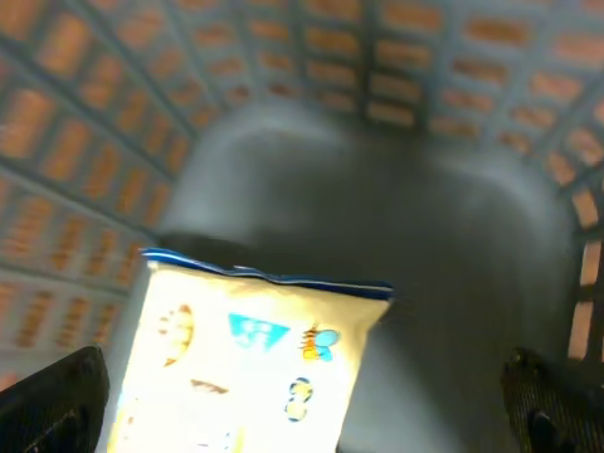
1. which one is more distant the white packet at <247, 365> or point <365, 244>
point <365, 244>
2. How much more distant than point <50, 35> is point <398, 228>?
8.3cm
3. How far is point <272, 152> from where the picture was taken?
25.1cm
